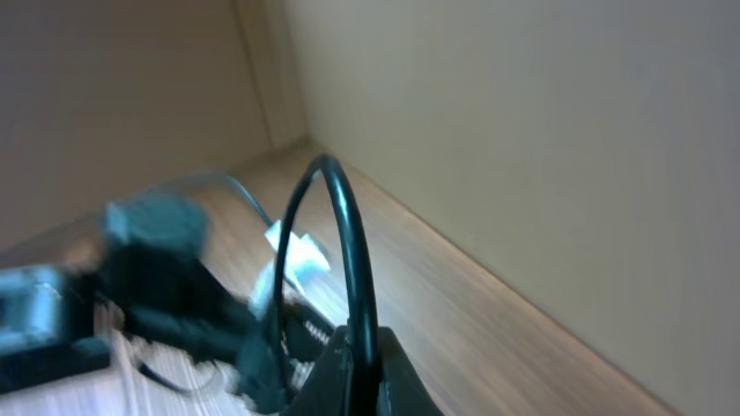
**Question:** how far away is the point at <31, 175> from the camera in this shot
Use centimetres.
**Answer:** approx. 72.3 centimetres

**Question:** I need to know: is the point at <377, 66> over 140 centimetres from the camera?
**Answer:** no

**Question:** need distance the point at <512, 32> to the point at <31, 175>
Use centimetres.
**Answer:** approx. 88.4 centimetres

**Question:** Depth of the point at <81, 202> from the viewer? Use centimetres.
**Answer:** approx. 80.1 centimetres

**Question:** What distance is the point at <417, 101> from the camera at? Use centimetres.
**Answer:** approx. 63.8 centimetres

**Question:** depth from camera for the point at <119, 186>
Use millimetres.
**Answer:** approx. 832 millimetres

